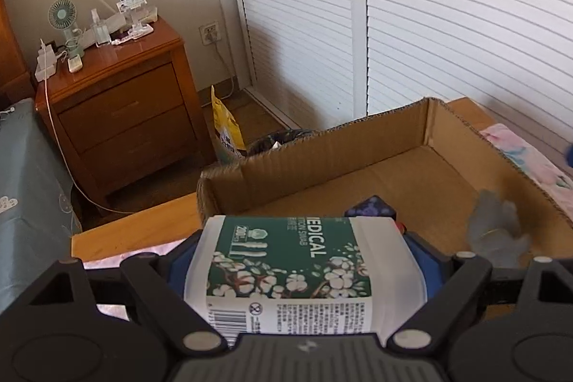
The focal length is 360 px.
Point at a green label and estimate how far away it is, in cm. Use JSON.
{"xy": [264, 256], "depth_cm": 11.5}
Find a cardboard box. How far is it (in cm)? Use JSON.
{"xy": [419, 157], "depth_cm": 37.3}
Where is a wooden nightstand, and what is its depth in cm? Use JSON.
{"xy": [129, 116], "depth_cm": 94.8}
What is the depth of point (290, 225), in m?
0.13
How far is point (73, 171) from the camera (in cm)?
90.9
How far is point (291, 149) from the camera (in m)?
0.32
